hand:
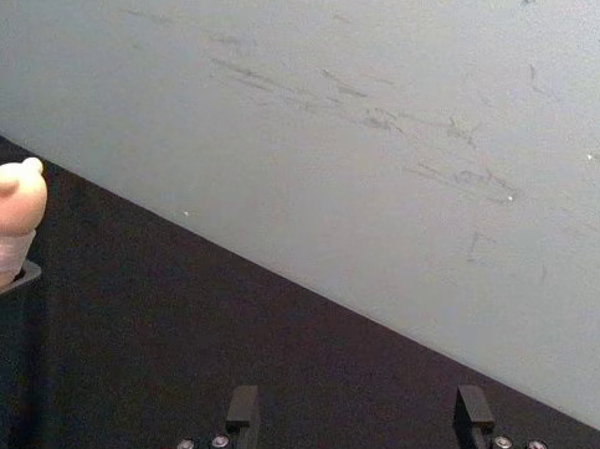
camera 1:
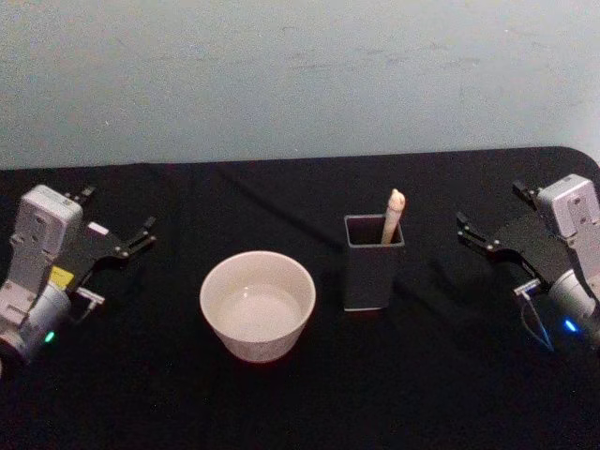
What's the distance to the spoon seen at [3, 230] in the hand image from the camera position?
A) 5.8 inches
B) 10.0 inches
A
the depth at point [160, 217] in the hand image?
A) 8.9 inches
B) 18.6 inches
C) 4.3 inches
B
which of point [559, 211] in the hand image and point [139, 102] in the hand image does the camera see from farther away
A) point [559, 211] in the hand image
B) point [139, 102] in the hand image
B
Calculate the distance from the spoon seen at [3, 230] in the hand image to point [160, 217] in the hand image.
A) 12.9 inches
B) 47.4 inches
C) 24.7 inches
A
